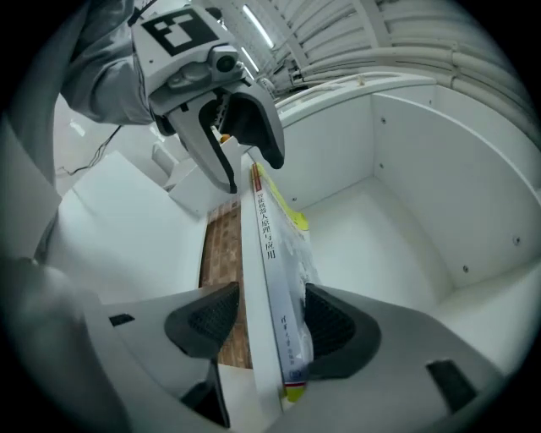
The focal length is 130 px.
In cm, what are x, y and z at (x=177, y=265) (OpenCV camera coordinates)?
(-39.9, 20.1, 44.6)

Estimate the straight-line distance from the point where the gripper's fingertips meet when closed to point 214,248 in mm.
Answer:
616

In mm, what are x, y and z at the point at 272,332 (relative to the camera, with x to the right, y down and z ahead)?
(1, 73, 64)

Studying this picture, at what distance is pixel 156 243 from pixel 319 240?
596 millimetres

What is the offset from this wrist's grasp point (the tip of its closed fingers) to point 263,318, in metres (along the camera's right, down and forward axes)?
(0.001, 0.024, -0.023)

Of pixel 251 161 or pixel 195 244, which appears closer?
pixel 251 161

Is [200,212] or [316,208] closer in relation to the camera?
[316,208]

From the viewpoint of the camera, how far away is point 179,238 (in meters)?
0.523

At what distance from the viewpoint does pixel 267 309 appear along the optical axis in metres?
0.086

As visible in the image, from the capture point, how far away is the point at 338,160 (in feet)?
0.931

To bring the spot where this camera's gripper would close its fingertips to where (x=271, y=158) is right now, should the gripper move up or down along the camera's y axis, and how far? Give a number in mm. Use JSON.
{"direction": "up", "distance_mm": 121}

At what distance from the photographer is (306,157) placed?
0.889 ft

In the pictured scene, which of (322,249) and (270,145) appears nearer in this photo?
(270,145)

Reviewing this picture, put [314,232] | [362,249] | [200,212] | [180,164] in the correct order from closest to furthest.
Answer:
[362,249] < [314,232] < [200,212] < [180,164]

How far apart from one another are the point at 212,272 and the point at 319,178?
0.605m

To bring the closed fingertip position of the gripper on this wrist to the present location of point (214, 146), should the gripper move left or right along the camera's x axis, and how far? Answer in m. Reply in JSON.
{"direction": "left", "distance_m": 0.042}

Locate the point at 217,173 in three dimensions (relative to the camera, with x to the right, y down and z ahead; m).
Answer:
(-0.047, -0.039, 0.102)

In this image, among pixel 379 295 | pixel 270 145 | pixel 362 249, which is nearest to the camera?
pixel 270 145

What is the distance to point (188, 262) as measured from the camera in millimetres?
512

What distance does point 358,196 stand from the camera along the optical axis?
32.2cm

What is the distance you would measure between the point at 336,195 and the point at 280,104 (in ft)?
1.185

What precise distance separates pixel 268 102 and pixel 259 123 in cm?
2.6

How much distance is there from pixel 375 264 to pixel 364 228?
0.298 ft

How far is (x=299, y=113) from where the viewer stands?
198 mm

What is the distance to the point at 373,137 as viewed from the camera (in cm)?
23.6

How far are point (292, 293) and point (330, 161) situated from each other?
309mm

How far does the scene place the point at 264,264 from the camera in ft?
0.301
